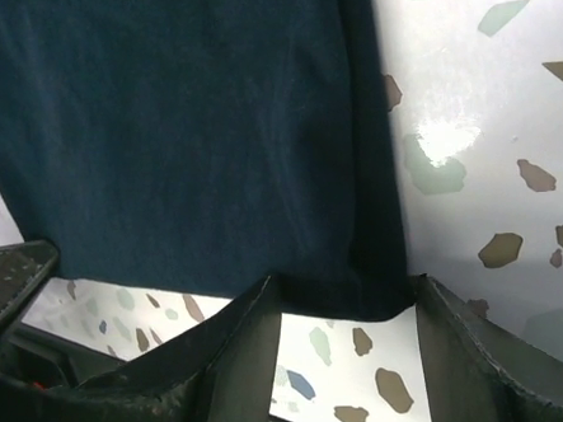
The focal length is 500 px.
Question: Left or right: where is the navy cloth at (167,79) relative to the jaws?
Answer: left

Question: Given the gripper's current pointing direction, how far ahead of the fingertips is the navy cloth at (167,79)? A rough figure will do.
Answer: 6 cm

